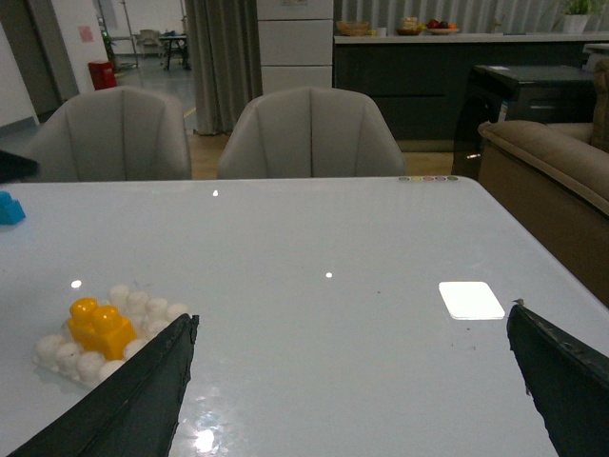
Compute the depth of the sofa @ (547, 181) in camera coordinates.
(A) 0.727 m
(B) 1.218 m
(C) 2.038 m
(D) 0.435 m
B
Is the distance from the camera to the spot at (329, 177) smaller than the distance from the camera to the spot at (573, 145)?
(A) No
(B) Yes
B
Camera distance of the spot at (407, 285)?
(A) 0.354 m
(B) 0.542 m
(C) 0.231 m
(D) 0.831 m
B
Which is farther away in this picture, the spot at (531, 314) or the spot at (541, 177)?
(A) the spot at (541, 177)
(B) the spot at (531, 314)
A
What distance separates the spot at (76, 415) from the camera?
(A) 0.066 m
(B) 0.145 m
A
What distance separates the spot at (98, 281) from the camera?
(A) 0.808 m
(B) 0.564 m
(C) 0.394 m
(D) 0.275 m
B
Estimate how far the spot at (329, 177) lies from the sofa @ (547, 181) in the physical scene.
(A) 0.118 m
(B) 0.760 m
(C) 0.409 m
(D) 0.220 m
B
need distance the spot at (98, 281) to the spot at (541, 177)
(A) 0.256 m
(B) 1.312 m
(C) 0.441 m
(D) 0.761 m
B
